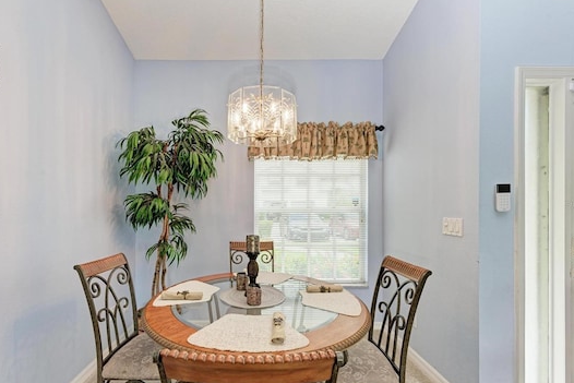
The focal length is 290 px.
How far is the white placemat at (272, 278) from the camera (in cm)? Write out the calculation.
Endpoints: (257, 277), (290, 279)
Actual size ≈ 23.5 cm
Size in pixels = √((290 − 257)² + (279 − 277)²) = 33 px
Depth = focal length × actual size / size in pixels = 290 × 23.5 / 33 = 206.5 cm
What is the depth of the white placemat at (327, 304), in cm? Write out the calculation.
Endpoints: (300, 293), (361, 306)
Actual size ≈ 33.8 cm
Size in pixels = √((361 − 300)² + (306 − 293)²) = 62 px
Depth = focal length × actual size / size in pixels = 290 × 33.8 / 62 = 158.1 cm
